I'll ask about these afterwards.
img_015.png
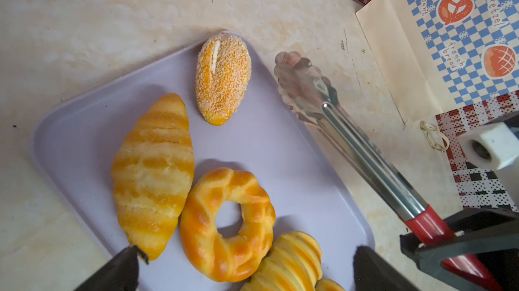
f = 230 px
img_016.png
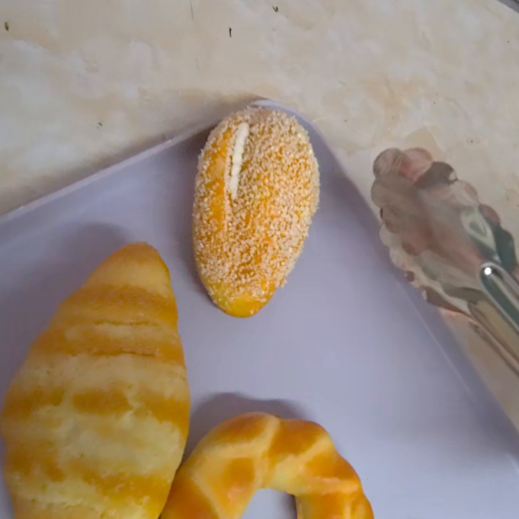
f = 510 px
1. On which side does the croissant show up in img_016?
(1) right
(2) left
2
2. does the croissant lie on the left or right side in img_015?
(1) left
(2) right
1
